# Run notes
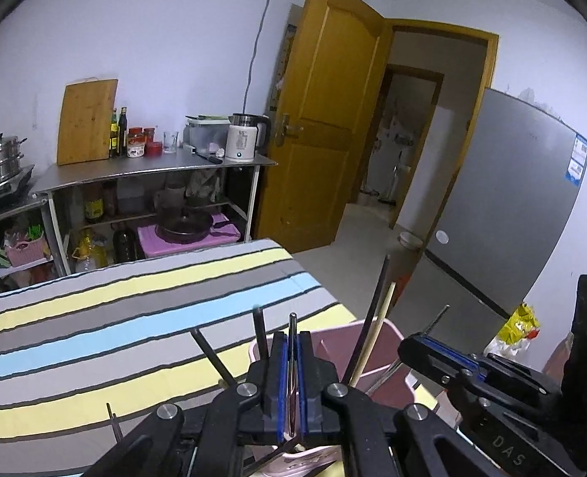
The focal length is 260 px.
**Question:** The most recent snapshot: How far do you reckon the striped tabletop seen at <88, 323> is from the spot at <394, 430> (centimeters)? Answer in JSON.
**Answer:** {"result_cm": 42.8}

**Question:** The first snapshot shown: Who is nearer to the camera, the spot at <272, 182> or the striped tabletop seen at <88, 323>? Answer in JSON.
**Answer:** {"result": "striped tabletop seen at <88, 323>"}

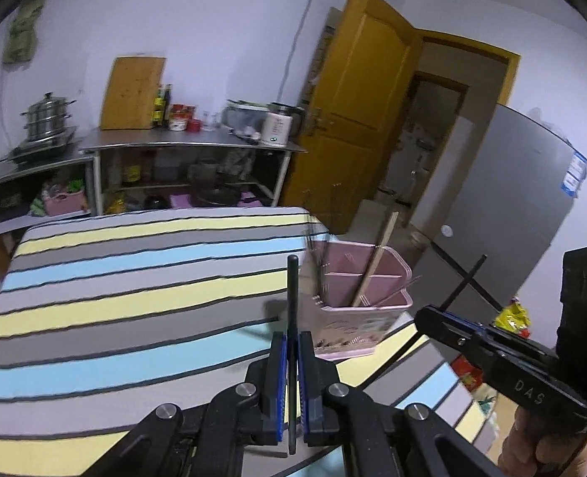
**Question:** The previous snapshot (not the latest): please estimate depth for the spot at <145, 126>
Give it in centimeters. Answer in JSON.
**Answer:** {"result_cm": 116.4}

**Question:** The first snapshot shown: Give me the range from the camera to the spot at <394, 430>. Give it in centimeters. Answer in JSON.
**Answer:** {"result_cm": 5.5}

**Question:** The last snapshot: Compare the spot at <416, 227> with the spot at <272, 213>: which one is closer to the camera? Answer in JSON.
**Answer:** {"result": "spot at <272, 213>"}

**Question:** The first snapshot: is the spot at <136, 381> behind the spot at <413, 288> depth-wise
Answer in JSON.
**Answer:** {"result": false}

